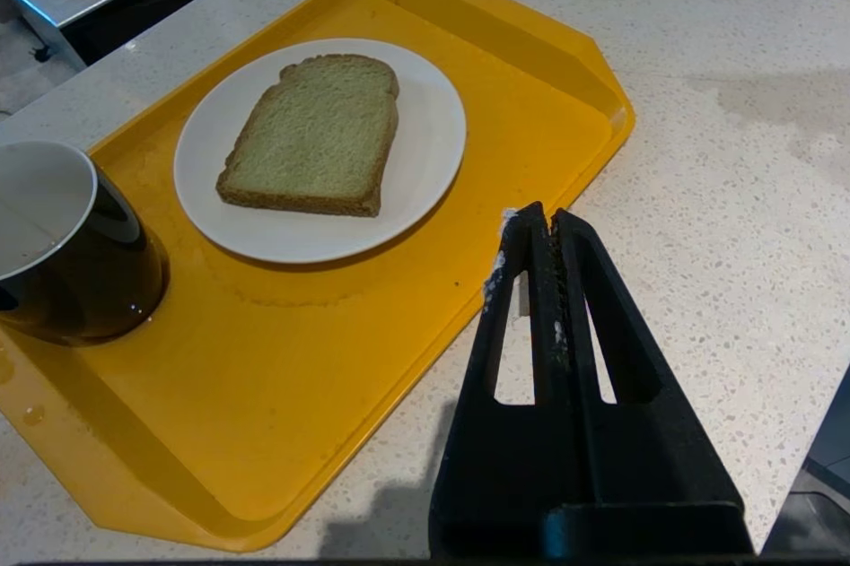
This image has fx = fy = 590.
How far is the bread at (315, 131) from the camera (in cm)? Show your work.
Real size ≈ 10.2 cm
Edges: (245, 125), (392, 139)
Size in the image = √((392 − 245)² + (139 − 125)²) = 148 px
Depth = focal length × real size ÷ size in the image = 590 × 10.2 ÷ 148 = 40.7 cm
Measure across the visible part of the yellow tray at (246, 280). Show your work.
Real size ≈ 42.9 cm
Edges: (57, 477), (514, 2)
Size in the image = √((514 − 57)² + (477 − 2)²) = 659 px
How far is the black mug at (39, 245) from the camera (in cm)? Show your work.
Real size ≈ 9.4 cm
Edges: (3, 320), (85, 154)
Size in the image = √((85 − 3)² + (320 − 154)²) = 185 px
Depth = focal length × real size ÷ size in the image = 590 × 9.4 ÷ 185 = 30.0 cm
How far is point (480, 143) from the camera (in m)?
0.430
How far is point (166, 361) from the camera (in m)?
0.345
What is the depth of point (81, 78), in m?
0.471
